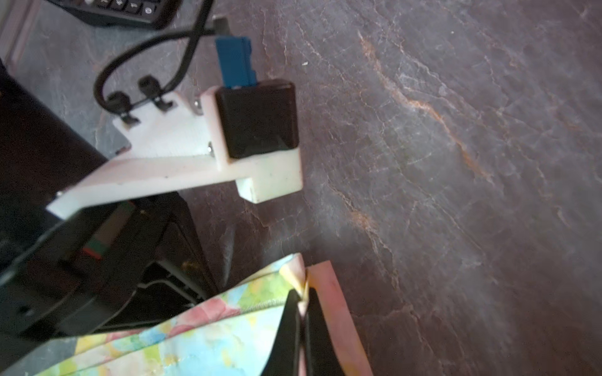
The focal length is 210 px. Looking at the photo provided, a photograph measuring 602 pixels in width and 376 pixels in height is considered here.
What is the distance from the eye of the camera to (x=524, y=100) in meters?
0.183

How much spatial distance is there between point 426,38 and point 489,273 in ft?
0.678

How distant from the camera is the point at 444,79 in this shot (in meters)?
0.197

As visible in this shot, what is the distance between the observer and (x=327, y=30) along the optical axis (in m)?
0.228

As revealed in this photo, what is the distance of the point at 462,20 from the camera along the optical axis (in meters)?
0.216

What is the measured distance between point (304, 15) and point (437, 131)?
0.185 metres

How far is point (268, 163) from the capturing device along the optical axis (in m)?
0.089

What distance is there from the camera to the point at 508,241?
5.93 inches

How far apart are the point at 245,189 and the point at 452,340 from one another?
0.525 feet

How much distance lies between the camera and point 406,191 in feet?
0.551

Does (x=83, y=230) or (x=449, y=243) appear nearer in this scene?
(x=83, y=230)

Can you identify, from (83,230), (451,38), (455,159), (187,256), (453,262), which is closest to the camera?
(83,230)

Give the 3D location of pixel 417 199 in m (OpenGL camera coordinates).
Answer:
(0.094, -0.011, -0.165)

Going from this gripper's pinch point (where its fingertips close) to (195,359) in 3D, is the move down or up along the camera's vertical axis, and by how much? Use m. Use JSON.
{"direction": "down", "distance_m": 0.048}

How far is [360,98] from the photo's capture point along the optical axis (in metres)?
0.199

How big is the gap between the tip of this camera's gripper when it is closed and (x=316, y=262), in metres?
0.065

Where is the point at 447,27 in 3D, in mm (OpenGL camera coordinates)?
(154, 150, -215)

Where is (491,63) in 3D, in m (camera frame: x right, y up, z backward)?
(0.182, 0.105, -0.197)

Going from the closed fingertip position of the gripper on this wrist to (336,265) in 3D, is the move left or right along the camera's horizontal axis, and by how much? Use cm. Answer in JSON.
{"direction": "right", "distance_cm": 2.9}

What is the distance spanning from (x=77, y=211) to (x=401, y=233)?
178 millimetres

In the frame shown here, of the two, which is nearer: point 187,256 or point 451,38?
point 187,256

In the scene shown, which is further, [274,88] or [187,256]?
[187,256]

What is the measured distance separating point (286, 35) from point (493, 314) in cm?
28.8

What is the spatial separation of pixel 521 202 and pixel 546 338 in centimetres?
8.3

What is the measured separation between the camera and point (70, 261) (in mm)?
62

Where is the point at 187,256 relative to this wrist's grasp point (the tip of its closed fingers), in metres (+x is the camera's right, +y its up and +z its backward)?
(-0.059, 0.015, -0.016)

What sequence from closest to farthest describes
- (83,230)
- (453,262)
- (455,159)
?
(83,230) → (453,262) → (455,159)
